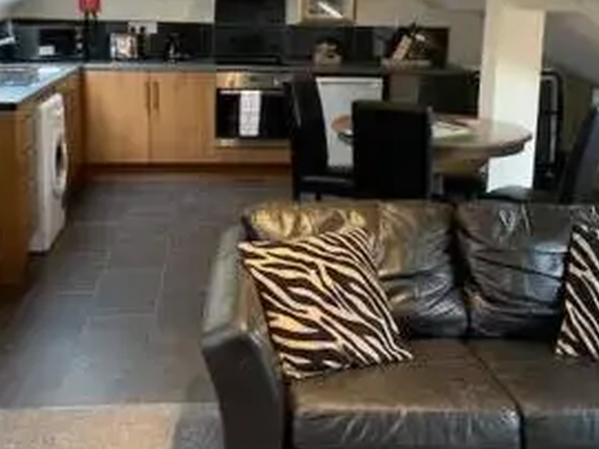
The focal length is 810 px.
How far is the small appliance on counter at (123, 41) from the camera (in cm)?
691.4
